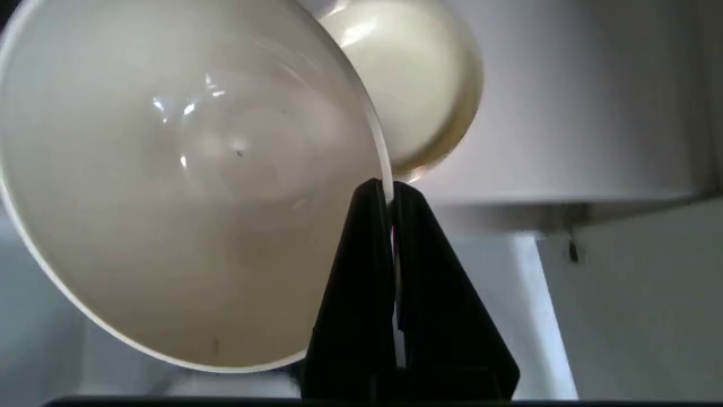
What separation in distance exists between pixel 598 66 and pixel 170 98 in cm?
29.1

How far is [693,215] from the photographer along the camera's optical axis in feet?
0.749

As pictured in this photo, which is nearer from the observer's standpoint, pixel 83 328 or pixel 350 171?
pixel 350 171

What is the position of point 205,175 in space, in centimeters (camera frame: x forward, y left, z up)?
(19.5, 8.1, 1.4)

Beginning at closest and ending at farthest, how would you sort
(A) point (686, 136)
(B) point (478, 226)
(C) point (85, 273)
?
1. (C) point (85, 273)
2. (A) point (686, 136)
3. (B) point (478, 226)

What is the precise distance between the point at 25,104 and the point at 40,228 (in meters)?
0.051

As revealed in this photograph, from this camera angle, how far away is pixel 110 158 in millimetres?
175

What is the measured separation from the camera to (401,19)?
0.822 ft

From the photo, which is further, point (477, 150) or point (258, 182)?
point (477, 150)

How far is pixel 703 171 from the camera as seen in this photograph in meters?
0.246

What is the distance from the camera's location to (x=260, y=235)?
0.198 m

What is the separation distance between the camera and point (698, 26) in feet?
0.788

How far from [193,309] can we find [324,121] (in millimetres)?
108

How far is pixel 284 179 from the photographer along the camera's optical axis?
19.2 cm

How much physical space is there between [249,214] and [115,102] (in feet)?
0.262

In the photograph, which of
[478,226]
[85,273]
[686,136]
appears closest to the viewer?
[85,273]

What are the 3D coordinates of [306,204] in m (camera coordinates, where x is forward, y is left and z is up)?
(0.191, 0.027, -0.001)

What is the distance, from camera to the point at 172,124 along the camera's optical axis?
0.185 m

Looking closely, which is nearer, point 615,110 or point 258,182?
point 258,182

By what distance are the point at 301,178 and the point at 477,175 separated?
0.468 feet

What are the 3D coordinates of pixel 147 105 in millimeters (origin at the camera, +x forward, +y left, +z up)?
(176, 101, 46)

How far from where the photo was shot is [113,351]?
2.296ft

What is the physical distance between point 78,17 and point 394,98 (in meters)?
0.186
